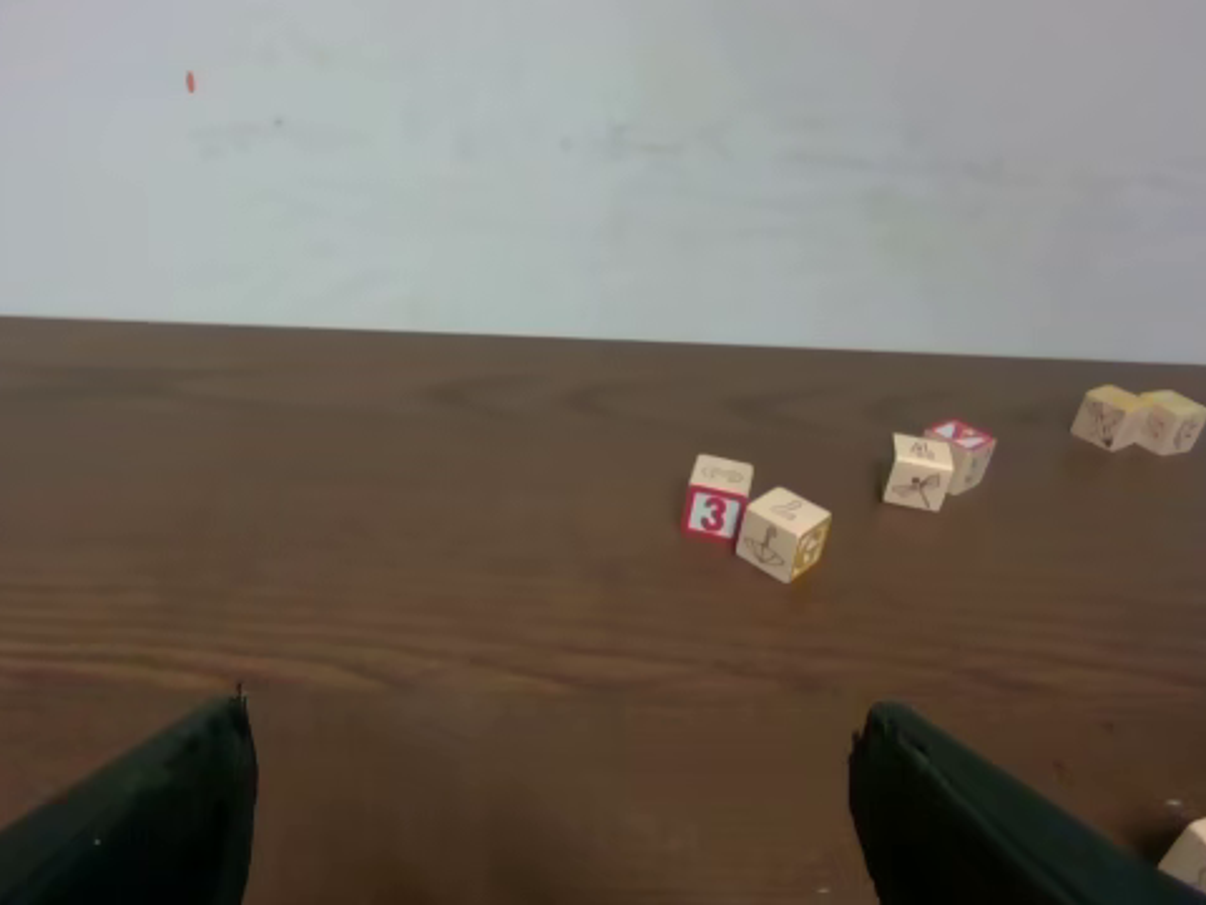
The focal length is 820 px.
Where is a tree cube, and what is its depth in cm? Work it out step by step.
Location: (782, 536)
Edges: (745, 515), (819, 552)
Size in the image = √((819 - 745)² + (552 - 515)²) = 83 px
Real size ≈ 3.9 cm
Depth = focal length · real size / size in the image = 820 · 3.9 / 83 = 38.5 cm
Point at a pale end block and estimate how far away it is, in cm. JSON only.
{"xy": [1111, 413], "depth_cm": 51.1}
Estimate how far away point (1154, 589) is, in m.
0.400
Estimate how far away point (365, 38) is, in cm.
51.2
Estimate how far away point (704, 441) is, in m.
0.500
